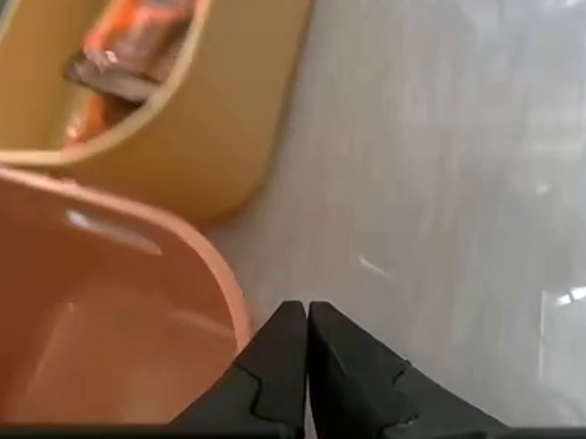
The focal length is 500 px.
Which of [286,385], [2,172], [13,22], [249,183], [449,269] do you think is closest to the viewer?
[286,385]

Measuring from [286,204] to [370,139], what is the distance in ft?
0.130

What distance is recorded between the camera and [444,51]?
7.64 inches

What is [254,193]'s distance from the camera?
0.197 metres

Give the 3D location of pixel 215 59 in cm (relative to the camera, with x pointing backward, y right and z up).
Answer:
(-14.2, -2.2, 4.5)

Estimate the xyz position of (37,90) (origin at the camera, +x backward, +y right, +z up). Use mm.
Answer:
(-237, -124, 63)

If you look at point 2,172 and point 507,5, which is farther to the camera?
point 507,5

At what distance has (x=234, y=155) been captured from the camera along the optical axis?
0.170 metres

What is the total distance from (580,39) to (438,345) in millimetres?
115

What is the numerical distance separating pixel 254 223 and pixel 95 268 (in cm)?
6.8

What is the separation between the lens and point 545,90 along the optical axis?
0.572 feet

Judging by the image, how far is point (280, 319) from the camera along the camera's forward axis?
93mm

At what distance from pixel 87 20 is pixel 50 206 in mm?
155

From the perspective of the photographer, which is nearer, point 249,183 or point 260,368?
point 260,368

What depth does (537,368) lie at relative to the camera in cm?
14.4

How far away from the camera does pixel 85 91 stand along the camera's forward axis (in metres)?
0.252

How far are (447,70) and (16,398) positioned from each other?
0.216 metres

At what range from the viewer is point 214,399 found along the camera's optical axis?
6.3cm

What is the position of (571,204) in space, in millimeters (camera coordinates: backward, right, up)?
(-157, 85, 4)

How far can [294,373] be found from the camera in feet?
0.234

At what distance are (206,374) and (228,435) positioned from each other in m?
0.150

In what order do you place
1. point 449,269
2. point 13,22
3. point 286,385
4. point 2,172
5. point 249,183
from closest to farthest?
point 286,385 → point 2,172 → point 449,269 → point 249,183 → point 13,22

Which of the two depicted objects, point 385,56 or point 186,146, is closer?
point 186,146
